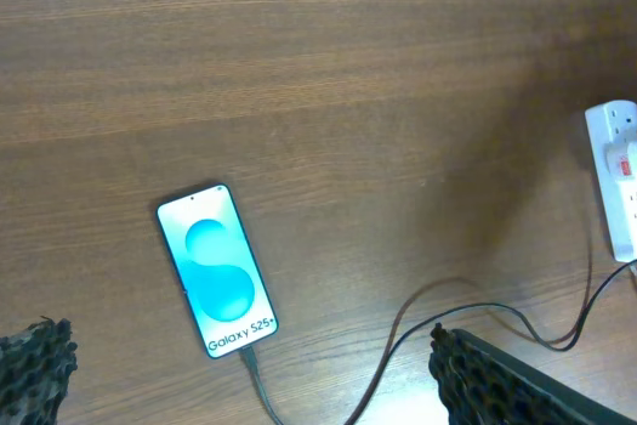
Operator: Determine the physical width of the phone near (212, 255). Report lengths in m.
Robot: 0.075 m.
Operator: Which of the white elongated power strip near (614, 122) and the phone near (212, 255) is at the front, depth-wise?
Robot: The phone.
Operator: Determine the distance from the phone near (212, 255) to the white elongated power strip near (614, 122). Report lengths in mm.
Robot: 535 mm.
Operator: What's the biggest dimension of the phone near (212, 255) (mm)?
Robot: 157 mm.
